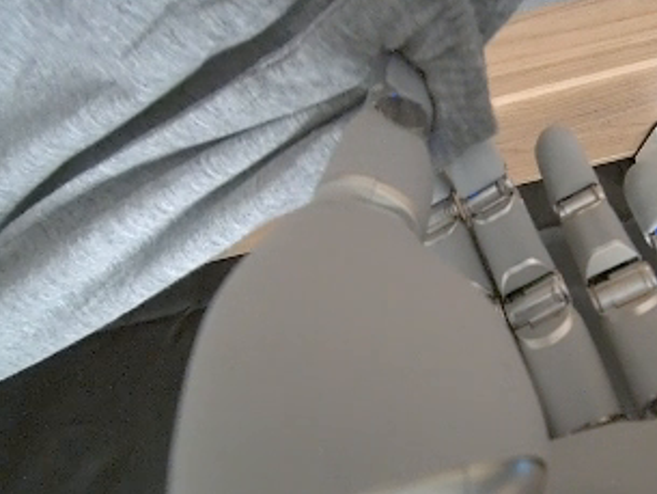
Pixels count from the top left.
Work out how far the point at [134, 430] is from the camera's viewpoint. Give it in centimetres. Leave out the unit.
60
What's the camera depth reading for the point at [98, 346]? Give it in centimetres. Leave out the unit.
65
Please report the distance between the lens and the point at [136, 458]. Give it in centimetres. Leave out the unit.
59
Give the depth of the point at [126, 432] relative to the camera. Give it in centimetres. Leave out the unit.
60
